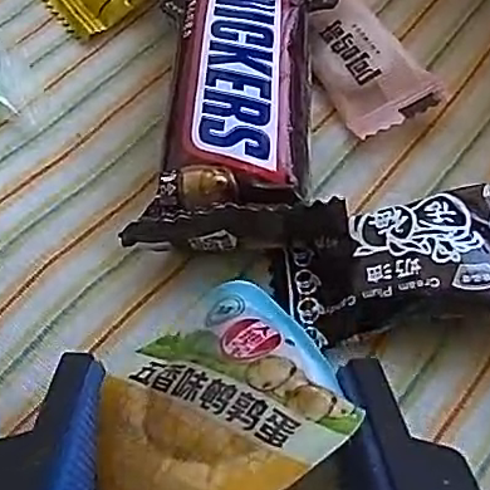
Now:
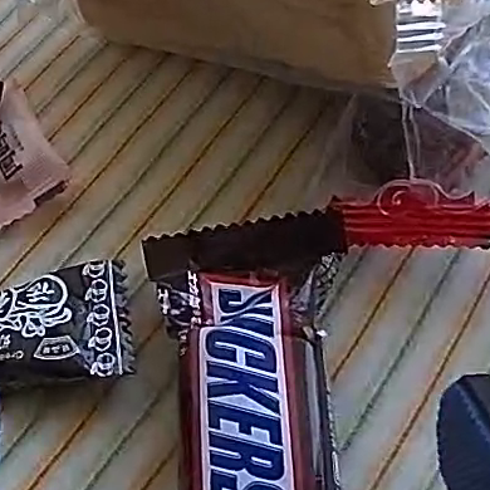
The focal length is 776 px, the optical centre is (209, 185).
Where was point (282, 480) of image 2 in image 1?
out of view
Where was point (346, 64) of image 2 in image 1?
out of view
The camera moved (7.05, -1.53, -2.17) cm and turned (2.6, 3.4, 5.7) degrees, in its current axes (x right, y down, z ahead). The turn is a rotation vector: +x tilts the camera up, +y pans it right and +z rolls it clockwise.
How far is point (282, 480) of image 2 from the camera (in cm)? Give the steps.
Match in image 1: out of view, so can't triangulate
Depth by eye ≈ 12.3 cm
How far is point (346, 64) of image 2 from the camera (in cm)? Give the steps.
Match in image 1: out of view, so can't triangulate
Depth by eye ≈ 15.4 cm
